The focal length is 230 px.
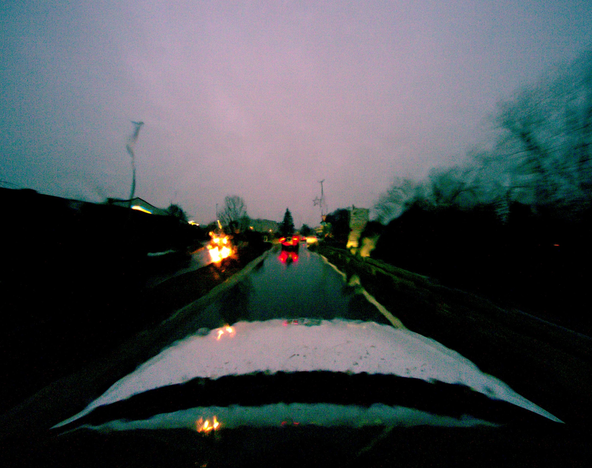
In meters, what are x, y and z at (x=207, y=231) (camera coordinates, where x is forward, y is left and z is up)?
(51.98, 20.24, 0.44)

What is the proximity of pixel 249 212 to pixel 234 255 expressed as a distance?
2378 millimetres

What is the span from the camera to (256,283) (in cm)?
711

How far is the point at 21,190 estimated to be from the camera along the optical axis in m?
9.63

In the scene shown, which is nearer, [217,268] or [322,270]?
[217,268]

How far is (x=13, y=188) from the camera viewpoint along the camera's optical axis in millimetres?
9321

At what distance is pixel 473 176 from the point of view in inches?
297

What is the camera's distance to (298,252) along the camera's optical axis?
2426cm

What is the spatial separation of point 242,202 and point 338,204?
17389 millimetres

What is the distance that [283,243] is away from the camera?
2460 centimetres

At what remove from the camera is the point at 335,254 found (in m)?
16.3

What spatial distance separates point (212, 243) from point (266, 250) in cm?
1063

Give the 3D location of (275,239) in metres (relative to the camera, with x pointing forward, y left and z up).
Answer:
(37.52, 3.49, -0.85)

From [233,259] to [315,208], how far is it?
17.3 meters

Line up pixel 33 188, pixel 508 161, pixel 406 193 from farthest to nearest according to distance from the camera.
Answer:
pixel 406 193 → pixel 33 188 → pixel 508 161

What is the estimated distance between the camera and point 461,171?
8004 mm

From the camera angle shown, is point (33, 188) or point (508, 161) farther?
point (33, 188)

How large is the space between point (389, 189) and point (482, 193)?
5672 millimetres

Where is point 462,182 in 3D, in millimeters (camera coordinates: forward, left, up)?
(9642, -7192, 2197)

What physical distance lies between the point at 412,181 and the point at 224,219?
38.3 ft

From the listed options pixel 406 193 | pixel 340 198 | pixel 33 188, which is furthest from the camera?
pixel 340 198

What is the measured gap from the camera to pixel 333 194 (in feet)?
89.2

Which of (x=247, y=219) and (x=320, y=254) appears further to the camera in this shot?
(x=320, y=254)
